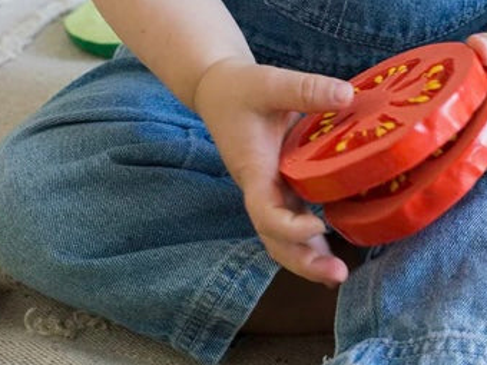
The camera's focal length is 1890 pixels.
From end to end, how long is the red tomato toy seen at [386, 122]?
That's around 7.1cm.

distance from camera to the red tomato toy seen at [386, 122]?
It's 58.9cm away.

